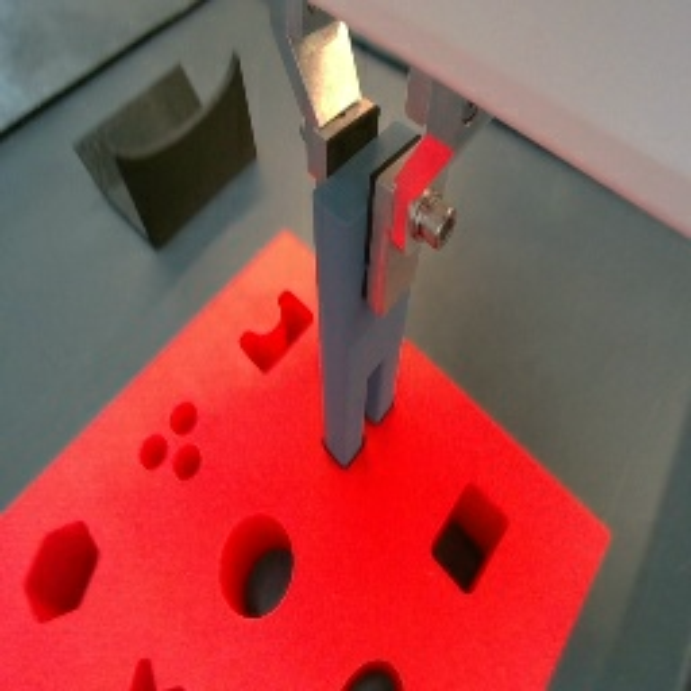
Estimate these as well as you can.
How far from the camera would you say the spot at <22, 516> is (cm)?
The distance between the lens and the spot at <22, 516> is 21.2 centimetres.
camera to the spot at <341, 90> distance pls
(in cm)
The distance between the camera and the spot at <341, 90> comes out to 11.6 centimetres.
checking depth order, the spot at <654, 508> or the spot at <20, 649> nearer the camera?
Between the spot at <654, 508> and the spot at <20, 649>, the one more in the foreground is the spot at <20, 649>.
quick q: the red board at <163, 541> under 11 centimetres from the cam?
nope
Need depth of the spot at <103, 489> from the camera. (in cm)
In this image, the depth of the spot at <103, 489> is roughly 21.6 centimetres.
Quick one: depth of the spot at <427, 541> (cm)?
From the viewpoint of this photo, the spot at <427, 541> is 19.7 centimetres away.
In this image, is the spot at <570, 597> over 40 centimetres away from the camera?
nope
